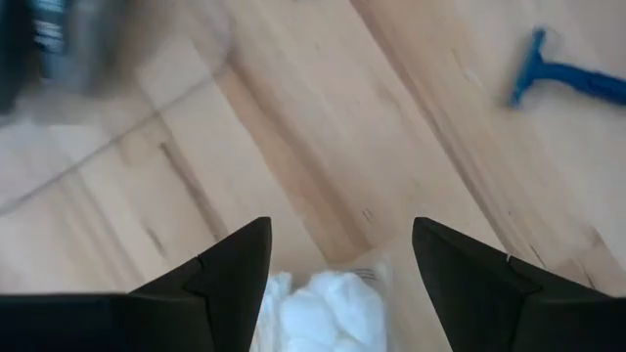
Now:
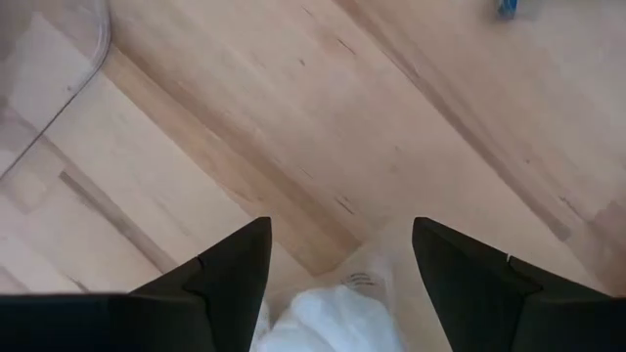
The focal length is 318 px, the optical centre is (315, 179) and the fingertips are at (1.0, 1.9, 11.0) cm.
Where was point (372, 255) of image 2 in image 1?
[378, 258]
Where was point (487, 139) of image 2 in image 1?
[482, 189]
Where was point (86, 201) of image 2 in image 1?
[173, 169]
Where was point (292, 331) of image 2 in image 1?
[309, 297]
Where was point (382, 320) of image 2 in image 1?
[377, 305]
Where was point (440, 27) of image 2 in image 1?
[464, 102]
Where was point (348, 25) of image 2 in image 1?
[398, 85]
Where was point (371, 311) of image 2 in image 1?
[369, 296]
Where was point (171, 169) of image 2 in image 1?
[244, 159]
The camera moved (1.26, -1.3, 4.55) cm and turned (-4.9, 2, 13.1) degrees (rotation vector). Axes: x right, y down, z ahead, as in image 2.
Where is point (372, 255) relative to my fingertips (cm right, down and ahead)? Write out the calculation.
Same point in image 1: (378, 258)
Lens distortion: small
With the camera's turn undone = (378, 258) rotated by (4.9, -2, -13.1) degrees = (379, 215)
Disparity in y = 215 − 255 = -40 px
Pixels from centre = 215 − 179 = 36 px
Depth = (focal length × move down − pixels from centre × move ahead) / disparity = (318 × (-1.3) − 36 × 4.55) / (-40) = (-413.4 − 163.8) / (-40) = -577.2 / (-40) = 14.4 cm
Right of the camera = (x − centre x) × depth / focal length = (372 − 315) × 14.4 / 318 = 2.6 cm
Down from the camera = (y − centre y) × depth / focal length = (255 − 179) × 14.4 / 318 = 3.4 cm
From the fingertips = (right, down, depth) − fingertips = (2.6, 3.4, 14.4) − (1.0, 1.9, 11.0) = (1.6, 1.5, 3.4) cm
Would the fingertips close on that exact spot? no
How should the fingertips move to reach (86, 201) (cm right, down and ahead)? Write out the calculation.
Same point in image 1: (173, 169)
Lens distortion: small
With the camera's turn undone = (173, 169) rotated by (4.9, -2, -13.1) degrees = (158, 176)
Disparity in x = 158 − 86 = 72 px
Pixels from centre = 158 − 315 = -157 px
Depth = (focal length × move right − pixels from centre × move ahead) / disparity = (318 × 1.26 − (-157) × 4.55) / 72 = (400.68 − (-714.35)) / 72 = 1115.03 / 72 = 15.5 cm
Right of the camera ≈ -11.3 cm
Down from the camera ≈ 1.1 cm
From the fingertips = (right, down, depth) − fingertips = (-11.3, 1.1, 15.5) − (1.0, 1.9, 11.0) = (-12.3, -0.8, 4.5) cm
Would the fingertips close on that exact spot? no
